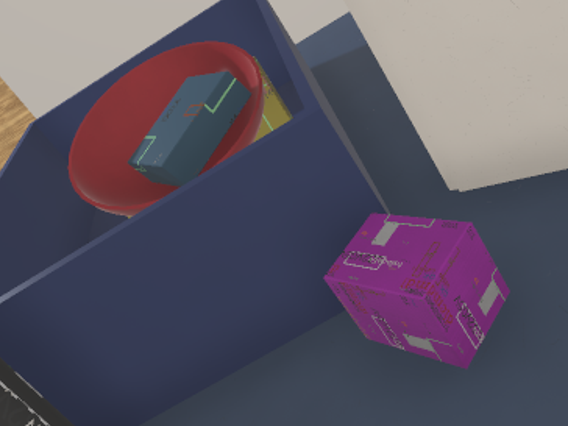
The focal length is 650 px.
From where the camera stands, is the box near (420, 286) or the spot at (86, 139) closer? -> box near (420, 286)
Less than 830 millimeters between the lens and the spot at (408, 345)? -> yes
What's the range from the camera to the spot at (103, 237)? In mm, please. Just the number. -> 355
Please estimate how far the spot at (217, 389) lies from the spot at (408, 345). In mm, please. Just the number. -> 128
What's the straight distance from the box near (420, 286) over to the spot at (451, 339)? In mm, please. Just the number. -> 31
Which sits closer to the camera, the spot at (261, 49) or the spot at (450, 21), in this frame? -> spot at (450, 21)
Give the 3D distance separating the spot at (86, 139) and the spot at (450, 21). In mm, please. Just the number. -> 313
